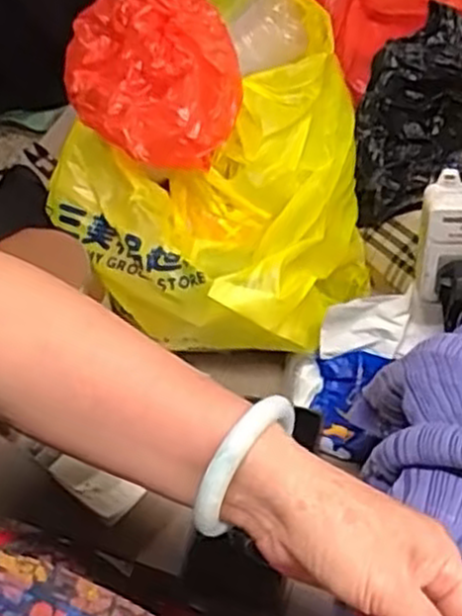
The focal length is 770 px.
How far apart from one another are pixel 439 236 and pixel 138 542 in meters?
0.33

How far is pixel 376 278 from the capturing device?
2.286 feet

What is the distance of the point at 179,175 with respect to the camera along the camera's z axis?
68.0 cm

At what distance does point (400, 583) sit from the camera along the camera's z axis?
0.31 meters

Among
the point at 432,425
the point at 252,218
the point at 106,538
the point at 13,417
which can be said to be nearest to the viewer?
the point at 13,417

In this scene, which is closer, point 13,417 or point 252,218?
point 13,417

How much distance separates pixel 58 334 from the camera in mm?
364

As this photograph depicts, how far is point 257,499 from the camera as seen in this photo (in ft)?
1.08

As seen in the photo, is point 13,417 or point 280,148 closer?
point 13,417

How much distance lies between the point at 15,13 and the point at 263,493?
5.644ft

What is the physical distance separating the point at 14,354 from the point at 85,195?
1.071 feet

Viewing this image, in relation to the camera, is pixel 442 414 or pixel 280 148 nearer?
pixel 442 414

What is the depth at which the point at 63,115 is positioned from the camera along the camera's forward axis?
1.70 m

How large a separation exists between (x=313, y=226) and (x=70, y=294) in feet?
1.01

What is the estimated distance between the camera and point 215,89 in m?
0.61

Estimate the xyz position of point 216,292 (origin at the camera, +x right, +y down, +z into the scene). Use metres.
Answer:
(-0.011, -0.012, 0.586)

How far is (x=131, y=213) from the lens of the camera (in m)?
0.63

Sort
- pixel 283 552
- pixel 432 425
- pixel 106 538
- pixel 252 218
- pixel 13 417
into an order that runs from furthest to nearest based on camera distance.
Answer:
pixel 252 218, pixel 106 538, pixel 432 425, pixel 13 417, pixel 283 552

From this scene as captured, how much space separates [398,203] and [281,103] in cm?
13.9

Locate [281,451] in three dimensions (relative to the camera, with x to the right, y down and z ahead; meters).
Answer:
(0.022, 0.063, 0.335)

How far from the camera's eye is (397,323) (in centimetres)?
61.5

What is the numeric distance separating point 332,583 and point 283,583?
276 mm

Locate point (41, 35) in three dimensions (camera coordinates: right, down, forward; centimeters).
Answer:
(-42.4, -61.2, 176.8)
